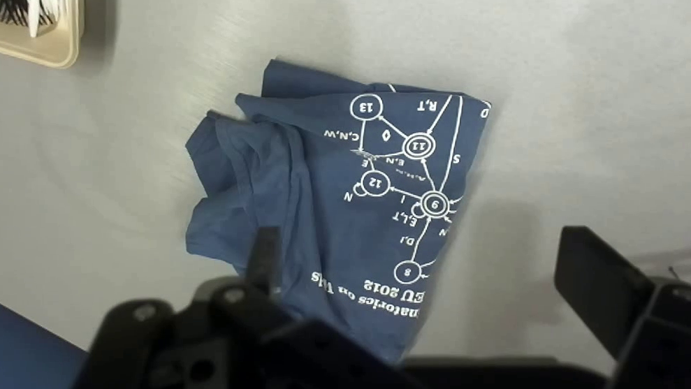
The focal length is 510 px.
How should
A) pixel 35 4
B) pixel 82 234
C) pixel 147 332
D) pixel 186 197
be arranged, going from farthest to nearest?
1. pixel 82 234
2. pixel 186 197
3. pixel 35 4
4. pixel 147 332

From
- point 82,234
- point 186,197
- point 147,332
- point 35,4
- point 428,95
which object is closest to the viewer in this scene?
point 147,332

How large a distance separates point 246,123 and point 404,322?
10.64 inches

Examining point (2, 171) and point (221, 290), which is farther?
point (2, 171)

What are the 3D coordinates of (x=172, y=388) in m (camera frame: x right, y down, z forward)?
(-0.038, 0.043, 0.112)

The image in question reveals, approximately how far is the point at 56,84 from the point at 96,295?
29.9 centimetres

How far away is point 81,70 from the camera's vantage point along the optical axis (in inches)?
21.12

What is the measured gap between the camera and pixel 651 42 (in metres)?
0.418

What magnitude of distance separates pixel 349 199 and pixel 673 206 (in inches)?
11.49

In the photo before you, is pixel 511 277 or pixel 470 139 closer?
pixel 470 139

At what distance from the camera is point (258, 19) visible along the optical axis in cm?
47.3

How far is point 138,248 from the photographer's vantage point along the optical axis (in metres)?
0.636

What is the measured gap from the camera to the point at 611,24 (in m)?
0.417

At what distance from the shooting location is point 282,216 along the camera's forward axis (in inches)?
20.79

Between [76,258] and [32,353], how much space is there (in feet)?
0.740

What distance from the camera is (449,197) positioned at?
1.607 feet

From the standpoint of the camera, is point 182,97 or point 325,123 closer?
point 325,123

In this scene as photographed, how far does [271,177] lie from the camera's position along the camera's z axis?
1.664ft

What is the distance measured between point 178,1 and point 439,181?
0.303m

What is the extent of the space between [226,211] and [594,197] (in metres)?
0.360

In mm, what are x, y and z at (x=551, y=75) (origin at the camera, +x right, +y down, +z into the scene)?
(176, -102, 445)

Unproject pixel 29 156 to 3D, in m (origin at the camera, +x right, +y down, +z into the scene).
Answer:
(-0.385, -0.047, 0.604)

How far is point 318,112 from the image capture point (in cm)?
45.7
